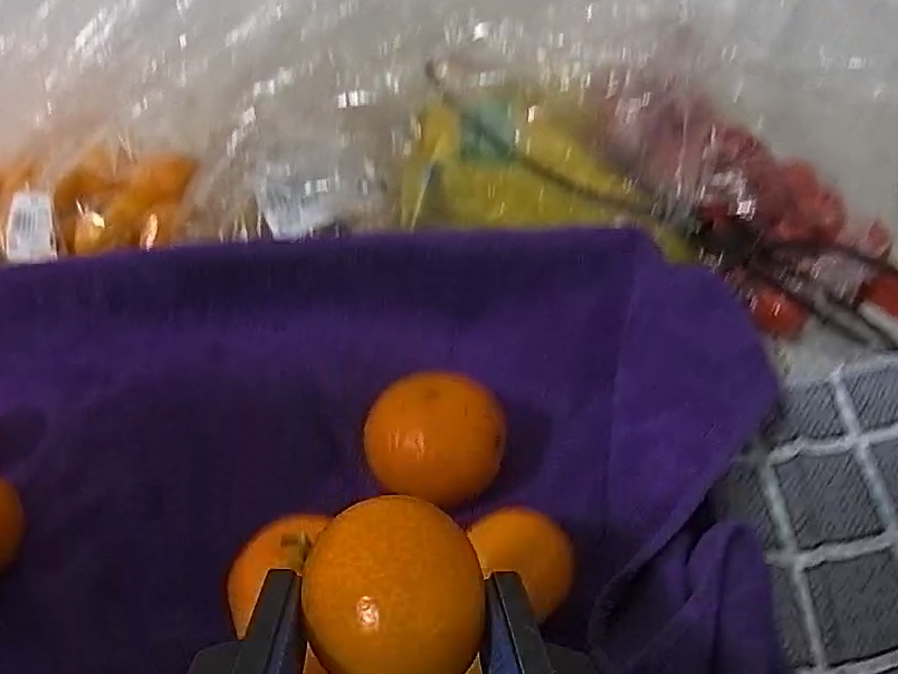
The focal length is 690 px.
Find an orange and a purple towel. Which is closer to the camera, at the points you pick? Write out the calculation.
Orange: pixel (394, 586), depth ≈ 10.5 cm
Purple towel: pixel (178, 399), depth ≈ 25.4 cm
Compare the depths: 10.5 < 25.4
Answer: orange
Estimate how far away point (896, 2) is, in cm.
25.8
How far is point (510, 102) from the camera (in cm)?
25.9
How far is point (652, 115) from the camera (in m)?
0.25
